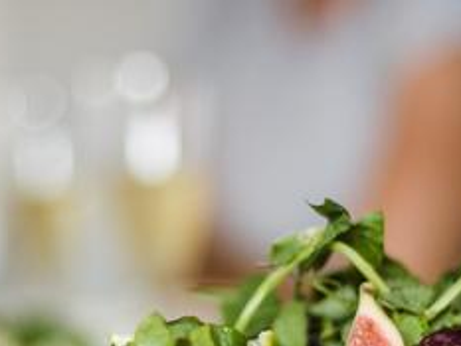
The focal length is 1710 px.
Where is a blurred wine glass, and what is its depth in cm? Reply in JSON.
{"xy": [161, 171], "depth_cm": 127.8}
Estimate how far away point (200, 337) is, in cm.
49.5
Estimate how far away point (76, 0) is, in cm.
182.3
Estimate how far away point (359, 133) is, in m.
1.280
